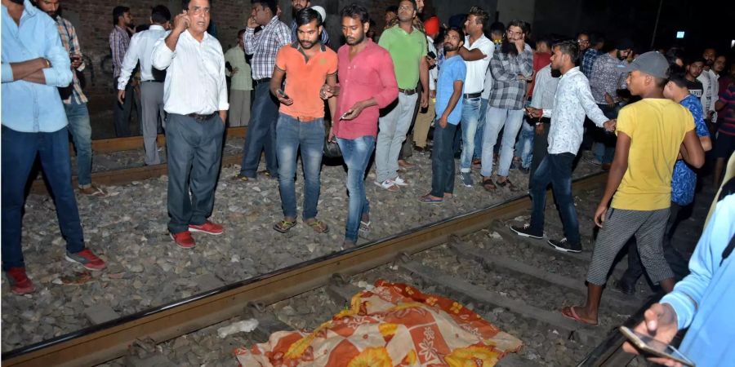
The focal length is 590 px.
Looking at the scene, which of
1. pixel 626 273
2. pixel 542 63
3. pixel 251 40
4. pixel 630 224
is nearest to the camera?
pixel 630 224

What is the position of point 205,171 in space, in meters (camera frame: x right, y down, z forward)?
(-1.63, -0.12, 5.89)

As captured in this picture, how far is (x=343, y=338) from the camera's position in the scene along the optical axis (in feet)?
13.2

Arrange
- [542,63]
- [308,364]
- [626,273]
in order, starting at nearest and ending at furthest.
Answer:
[308,364] → [626,273] → [542,63]

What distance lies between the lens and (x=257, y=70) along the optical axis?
747 cm

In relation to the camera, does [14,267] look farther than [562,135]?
No

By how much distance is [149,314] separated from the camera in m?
4.13

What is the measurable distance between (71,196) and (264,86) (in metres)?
3.19

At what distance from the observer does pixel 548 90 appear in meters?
7.61

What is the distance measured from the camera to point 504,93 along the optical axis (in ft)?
27.1

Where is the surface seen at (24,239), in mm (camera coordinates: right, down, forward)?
(-3330, 544, 5691)

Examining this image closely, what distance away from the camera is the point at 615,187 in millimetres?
4621

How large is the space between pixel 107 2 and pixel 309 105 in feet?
33.4

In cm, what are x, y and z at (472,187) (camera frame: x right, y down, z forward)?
(158, 6, 881)

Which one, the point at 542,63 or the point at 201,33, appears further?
the point at 542,63

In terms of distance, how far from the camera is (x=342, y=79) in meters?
5.78

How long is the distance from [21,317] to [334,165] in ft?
17.3

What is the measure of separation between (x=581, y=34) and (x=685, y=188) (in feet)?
22.0

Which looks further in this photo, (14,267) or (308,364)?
(14,267)

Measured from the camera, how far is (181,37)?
5.36m

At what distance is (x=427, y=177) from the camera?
9141 mm

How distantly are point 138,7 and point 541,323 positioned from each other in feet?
41.9

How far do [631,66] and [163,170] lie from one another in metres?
5.87
